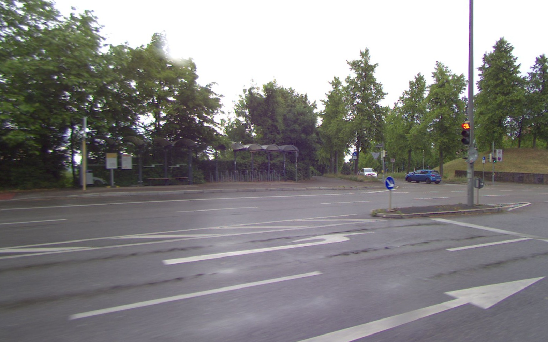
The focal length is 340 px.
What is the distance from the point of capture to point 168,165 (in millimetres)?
22358

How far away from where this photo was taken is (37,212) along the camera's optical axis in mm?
9740

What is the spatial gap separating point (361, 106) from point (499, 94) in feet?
84.5

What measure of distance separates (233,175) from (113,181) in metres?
8.60

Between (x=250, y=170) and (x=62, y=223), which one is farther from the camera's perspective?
(x=250, y=170)

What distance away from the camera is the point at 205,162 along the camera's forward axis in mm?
25024

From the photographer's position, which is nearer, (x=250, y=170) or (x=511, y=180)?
(x=250, y=170)

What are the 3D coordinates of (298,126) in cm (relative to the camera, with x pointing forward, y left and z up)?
(2934, -218, 373)

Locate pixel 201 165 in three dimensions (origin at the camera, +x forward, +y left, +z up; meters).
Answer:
(24.80, 5.35, 0.43)

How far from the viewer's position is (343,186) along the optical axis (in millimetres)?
23062

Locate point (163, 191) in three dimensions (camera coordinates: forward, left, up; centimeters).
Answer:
(1672, 545, -99)

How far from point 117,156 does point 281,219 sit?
16.4m

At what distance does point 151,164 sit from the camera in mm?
20811

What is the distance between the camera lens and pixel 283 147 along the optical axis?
27505 millimetres

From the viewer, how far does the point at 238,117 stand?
106 ft

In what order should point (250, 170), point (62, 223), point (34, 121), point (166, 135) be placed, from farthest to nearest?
point (250, 170), point (166, 135), point (34, 121), point (62, 223)

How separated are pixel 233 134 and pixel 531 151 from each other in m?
41.3

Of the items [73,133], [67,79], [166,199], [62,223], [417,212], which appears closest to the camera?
[62,223]

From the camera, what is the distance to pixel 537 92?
45.4 m

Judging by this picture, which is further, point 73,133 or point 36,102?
point 73,133

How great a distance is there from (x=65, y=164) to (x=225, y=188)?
1122 cm

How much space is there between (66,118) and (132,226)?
11.5 metres

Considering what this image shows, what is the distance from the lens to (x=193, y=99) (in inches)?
793
